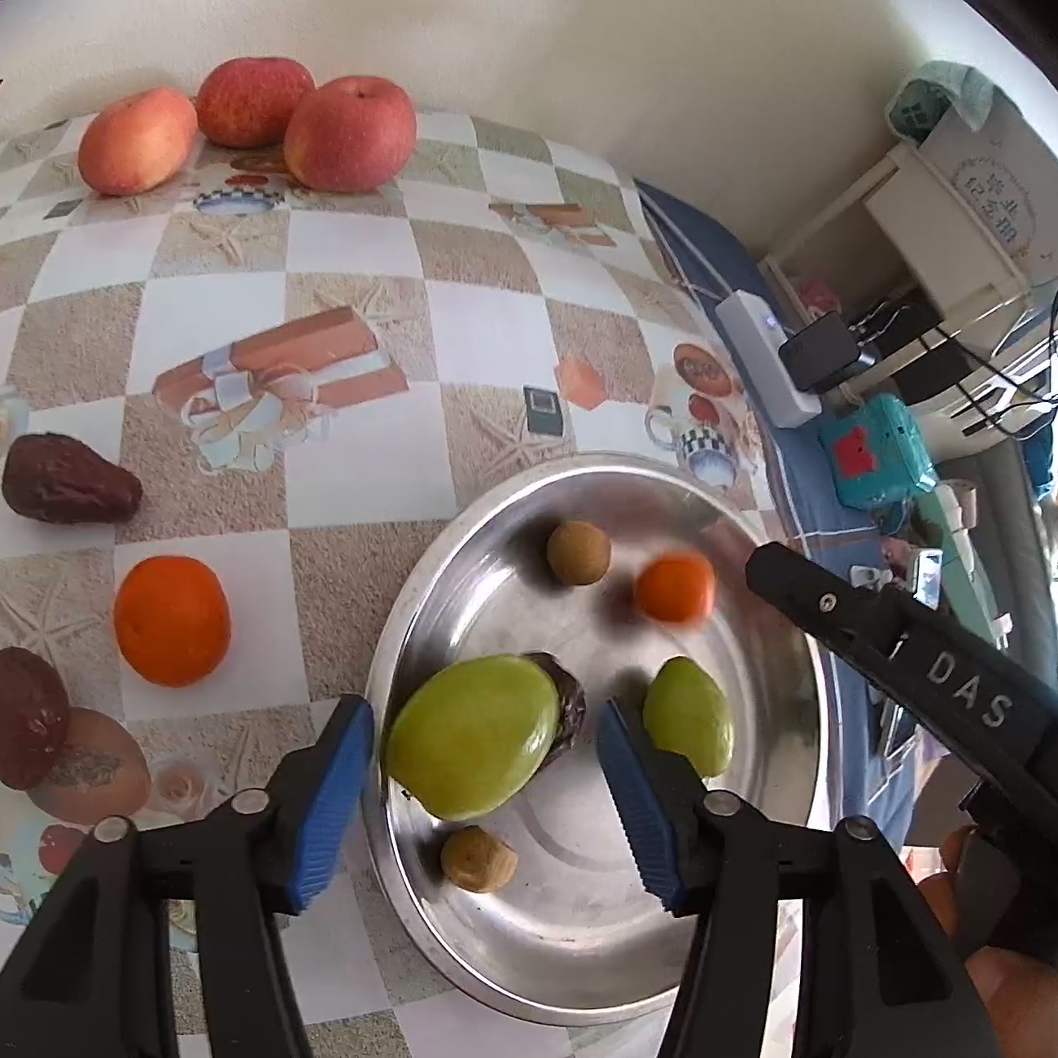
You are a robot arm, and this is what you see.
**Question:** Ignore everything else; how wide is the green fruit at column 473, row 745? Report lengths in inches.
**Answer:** Around 1.9 inches across.

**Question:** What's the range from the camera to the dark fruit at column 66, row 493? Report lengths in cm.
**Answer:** The dark fruit at column 66, row 493 sits about 11.8 centimeters away.

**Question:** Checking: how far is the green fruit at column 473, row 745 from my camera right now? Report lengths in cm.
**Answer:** Depth: 11.9 centimeters.

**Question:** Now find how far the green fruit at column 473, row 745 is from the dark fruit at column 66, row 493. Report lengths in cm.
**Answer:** Straight line: 14.8 centimeters.

